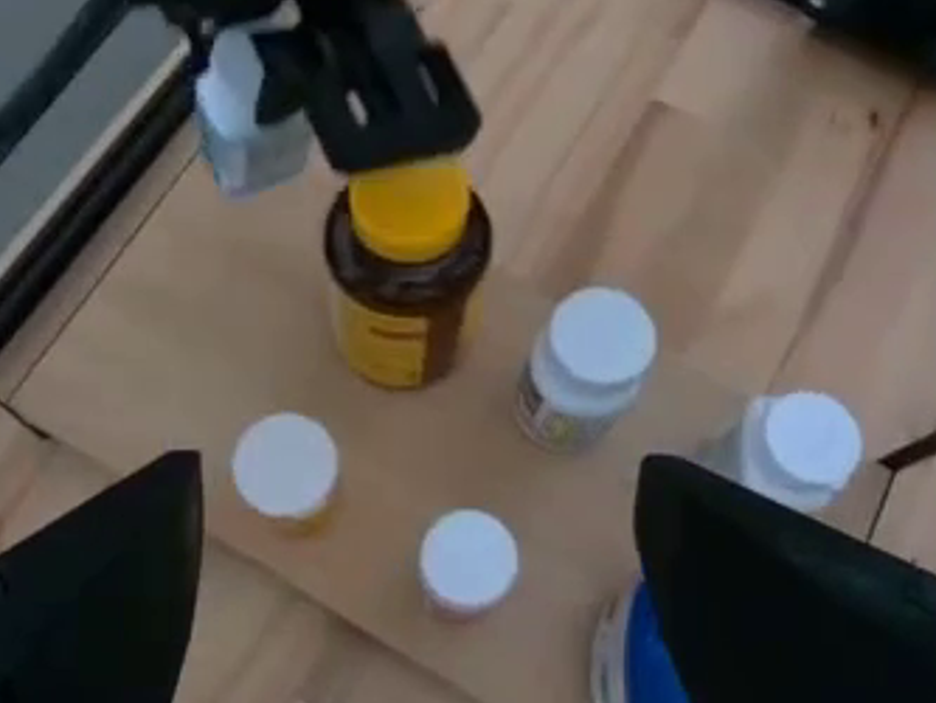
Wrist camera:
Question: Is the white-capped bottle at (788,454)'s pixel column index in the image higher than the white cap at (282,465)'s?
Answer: yes

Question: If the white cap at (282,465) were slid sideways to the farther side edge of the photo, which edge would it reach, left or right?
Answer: right

